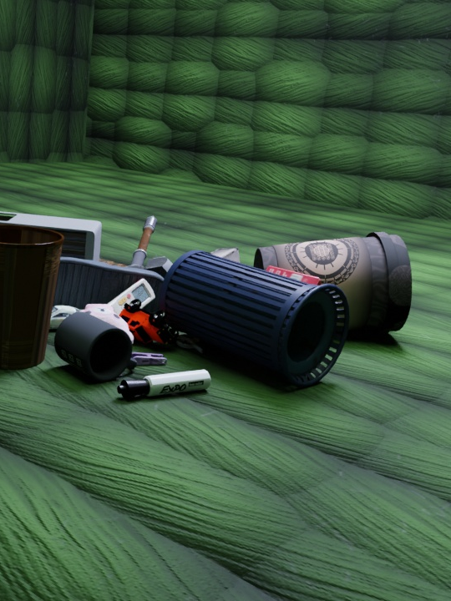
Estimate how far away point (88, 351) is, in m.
0.965
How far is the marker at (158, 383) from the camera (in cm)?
94.5
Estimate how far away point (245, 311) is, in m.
1.014
